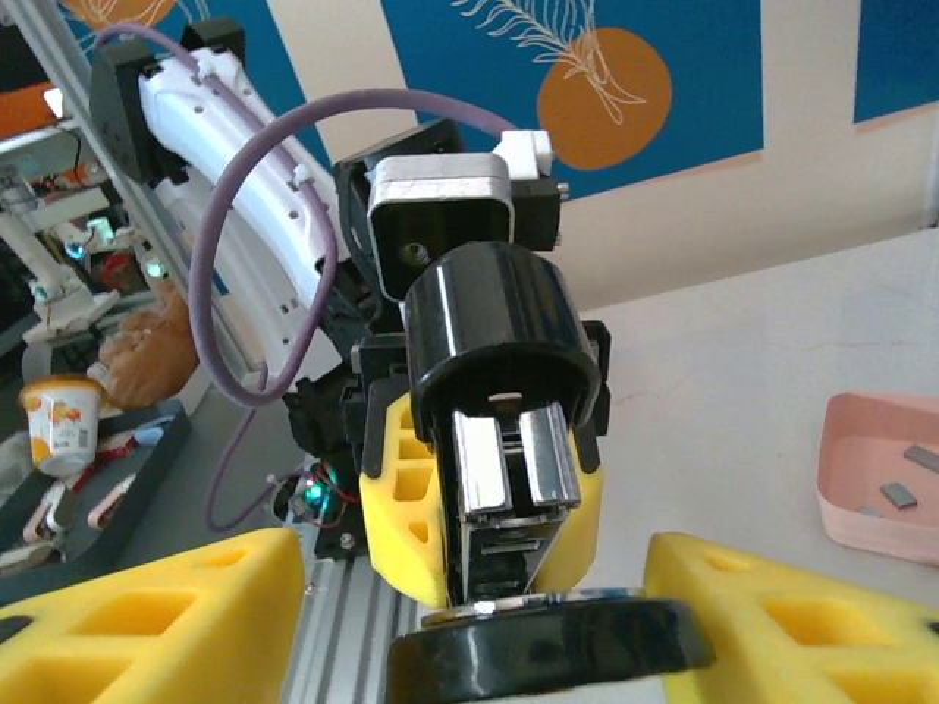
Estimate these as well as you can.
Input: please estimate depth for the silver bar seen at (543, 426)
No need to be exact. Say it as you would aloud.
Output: Eleven centimetres.
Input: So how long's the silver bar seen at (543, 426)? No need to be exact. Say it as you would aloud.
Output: Two centimetres.
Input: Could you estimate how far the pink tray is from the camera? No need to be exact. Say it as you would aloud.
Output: Forty-seven centimetres.
